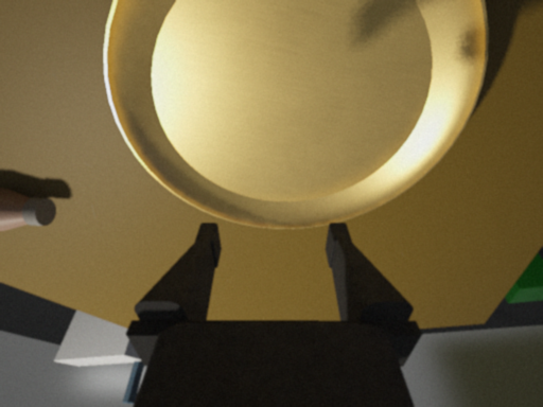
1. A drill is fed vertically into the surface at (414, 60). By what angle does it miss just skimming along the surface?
90°.
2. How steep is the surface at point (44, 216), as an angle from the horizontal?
90°.
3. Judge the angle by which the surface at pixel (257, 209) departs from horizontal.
37°.
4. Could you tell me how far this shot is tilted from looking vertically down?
51°.
